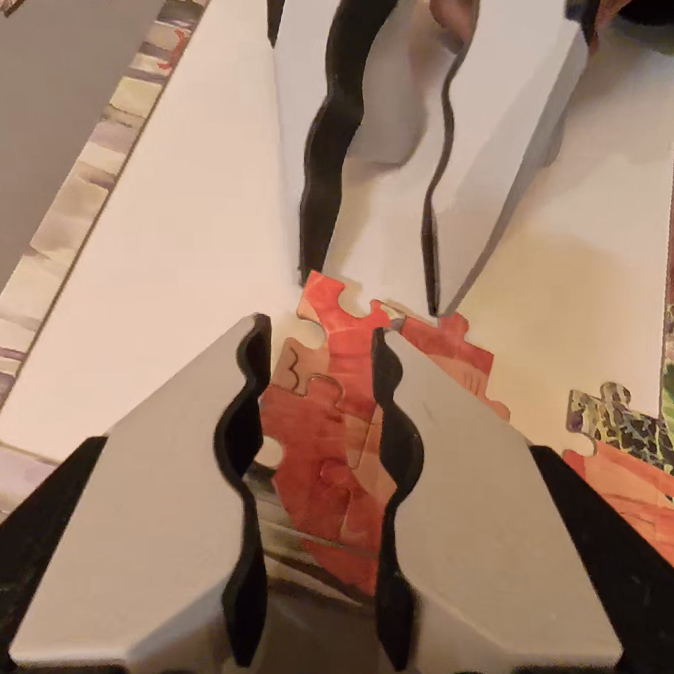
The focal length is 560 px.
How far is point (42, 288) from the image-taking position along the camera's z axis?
0.160 metres

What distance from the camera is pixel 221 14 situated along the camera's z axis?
214 millimetres

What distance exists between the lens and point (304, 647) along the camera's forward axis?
0.135m

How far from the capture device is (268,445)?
0.504 ft

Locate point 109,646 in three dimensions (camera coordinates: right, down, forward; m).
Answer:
(-0.026, 0.035, 0.060)

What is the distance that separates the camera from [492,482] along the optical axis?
0.280 ft

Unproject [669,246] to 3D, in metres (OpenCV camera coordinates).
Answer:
(0.124, -0.031, 0.215)

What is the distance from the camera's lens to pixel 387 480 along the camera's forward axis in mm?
157

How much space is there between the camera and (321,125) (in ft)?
0.495

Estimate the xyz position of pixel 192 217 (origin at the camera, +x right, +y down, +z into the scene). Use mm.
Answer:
(-45, -35, 179)

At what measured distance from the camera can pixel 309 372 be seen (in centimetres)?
16.5

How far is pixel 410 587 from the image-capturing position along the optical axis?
0.225ft
